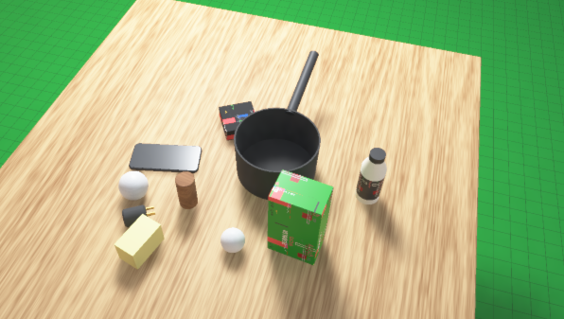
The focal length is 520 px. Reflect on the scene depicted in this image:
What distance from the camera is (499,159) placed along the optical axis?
2071mm

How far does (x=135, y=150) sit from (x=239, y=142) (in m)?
0.226

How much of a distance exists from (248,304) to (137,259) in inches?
8.25

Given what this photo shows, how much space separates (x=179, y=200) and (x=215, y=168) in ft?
0.381

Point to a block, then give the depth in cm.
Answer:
(139, 241), 90.9 cm

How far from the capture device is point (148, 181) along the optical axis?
41.48 inches

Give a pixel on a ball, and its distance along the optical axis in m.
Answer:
(132, 186), 0.983 m

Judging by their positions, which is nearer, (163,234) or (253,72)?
(163,234)

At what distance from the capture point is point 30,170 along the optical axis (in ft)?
3.479

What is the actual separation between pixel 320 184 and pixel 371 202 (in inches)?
8.30

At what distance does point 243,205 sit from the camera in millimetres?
1023

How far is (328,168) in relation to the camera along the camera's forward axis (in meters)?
1.090

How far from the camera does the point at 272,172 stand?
0.961 m

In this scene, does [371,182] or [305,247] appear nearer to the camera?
[305,247]

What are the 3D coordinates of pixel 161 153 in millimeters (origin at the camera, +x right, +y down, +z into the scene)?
(-255, -12, 1090)

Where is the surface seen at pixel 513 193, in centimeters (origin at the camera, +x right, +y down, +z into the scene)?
(86.9, 12.8, 196.6)

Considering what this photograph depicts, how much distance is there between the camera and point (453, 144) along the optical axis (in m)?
1.146

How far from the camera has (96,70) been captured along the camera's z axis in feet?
4.142

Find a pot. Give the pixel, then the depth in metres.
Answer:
(277, 141), 1.129 metres

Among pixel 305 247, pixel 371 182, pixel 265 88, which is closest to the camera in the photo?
pixel 305 247
